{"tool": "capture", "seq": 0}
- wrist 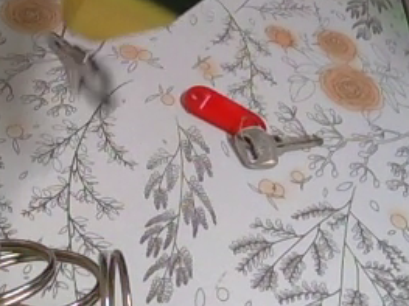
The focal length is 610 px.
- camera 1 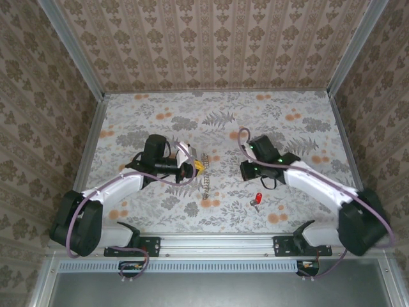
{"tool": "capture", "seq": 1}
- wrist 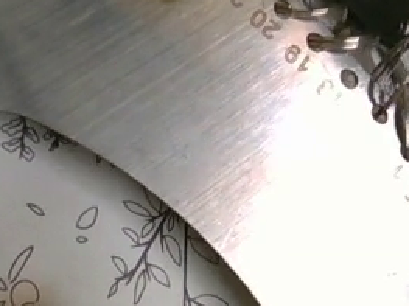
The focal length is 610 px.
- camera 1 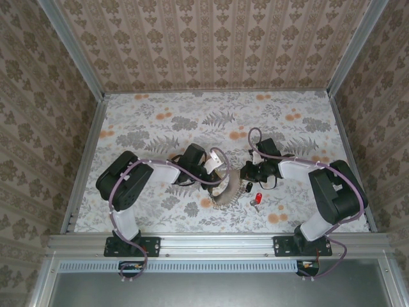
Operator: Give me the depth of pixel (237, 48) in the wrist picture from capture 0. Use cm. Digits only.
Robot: 39.1
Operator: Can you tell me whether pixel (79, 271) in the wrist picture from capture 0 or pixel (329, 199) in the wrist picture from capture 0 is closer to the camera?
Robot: pixel (79, 271) in the wrist picture from capture 0
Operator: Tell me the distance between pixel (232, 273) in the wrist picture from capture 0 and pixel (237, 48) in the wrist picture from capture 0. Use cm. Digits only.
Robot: 16.1
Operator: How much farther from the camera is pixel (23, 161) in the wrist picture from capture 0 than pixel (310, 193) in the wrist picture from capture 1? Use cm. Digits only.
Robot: 15.5
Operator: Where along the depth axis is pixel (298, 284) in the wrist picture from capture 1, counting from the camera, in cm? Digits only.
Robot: 12.7
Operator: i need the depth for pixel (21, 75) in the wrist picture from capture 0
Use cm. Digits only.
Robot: 32.6
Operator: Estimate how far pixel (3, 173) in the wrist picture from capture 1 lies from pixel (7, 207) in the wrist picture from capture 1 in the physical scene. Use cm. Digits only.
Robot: 0.6
